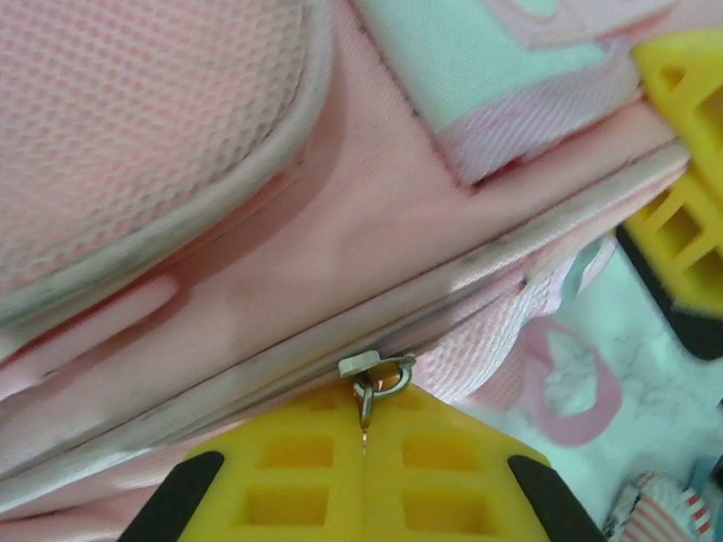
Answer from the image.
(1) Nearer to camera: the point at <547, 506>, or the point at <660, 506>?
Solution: The point at <547, 506>.
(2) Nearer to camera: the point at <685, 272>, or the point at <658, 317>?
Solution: The point at <685, 272>.
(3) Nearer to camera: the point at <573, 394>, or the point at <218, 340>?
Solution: The point at <218, 340>.
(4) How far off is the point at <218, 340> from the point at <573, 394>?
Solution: 26cm.
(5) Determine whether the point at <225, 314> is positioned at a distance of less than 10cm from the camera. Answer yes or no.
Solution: Yes.
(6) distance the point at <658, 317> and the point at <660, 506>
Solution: 12cm.
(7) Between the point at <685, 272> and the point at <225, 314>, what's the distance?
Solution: 10cm.
